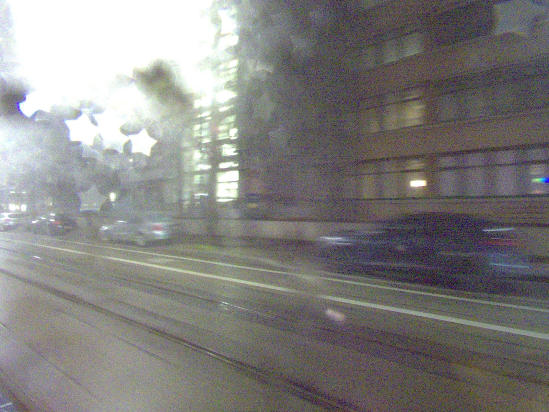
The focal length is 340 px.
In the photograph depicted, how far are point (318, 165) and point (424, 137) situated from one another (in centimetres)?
659

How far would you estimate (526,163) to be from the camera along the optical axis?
18183mm

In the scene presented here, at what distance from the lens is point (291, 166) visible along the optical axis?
20.7 m

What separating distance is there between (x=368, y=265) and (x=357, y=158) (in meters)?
15.4

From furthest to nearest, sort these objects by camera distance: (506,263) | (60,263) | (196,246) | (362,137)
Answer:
(362,137) > (196,246) > (60,263) > (506,263)

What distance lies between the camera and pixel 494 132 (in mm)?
18717

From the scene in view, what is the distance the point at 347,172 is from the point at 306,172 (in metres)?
2.76

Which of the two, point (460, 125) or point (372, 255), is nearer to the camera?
point (372, 255)

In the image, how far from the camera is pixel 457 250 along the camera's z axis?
7190 millimetres

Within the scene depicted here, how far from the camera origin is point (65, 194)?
5205 cm

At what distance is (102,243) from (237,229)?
6.65 m

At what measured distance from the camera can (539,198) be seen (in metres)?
17.6

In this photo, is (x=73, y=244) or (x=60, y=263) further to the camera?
(x=73, y=244)

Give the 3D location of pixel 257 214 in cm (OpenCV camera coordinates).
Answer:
(-100, 46, 2013)

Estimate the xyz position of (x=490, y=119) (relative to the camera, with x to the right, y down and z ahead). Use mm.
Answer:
(11248, -4399, 18772)

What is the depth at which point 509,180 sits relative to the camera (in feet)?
61.6

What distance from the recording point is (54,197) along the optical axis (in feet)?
166

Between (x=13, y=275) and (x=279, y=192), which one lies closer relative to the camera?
(x=13, y=275)

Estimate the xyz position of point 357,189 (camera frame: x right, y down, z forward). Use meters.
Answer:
(5.30, -1.07, 22.51)

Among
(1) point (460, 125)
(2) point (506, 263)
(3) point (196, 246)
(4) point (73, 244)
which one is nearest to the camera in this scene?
(2) point (506, 263)

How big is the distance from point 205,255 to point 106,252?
4.74 meters

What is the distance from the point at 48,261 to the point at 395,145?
756 inches

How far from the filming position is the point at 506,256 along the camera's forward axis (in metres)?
6.82
